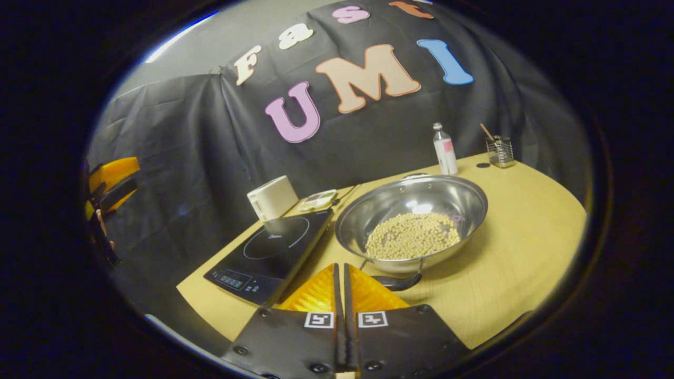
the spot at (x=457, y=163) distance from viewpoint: 0.541 m
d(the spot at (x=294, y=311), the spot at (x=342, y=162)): 0.724 m
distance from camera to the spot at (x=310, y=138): 0.736 m
